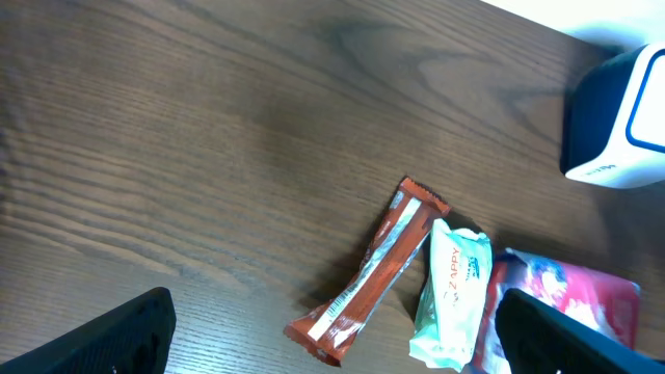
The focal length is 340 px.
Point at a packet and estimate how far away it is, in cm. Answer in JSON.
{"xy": [324, 331], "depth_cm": 25.3}
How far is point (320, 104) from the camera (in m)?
0.317
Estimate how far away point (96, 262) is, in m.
0.264
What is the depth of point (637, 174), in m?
0.325
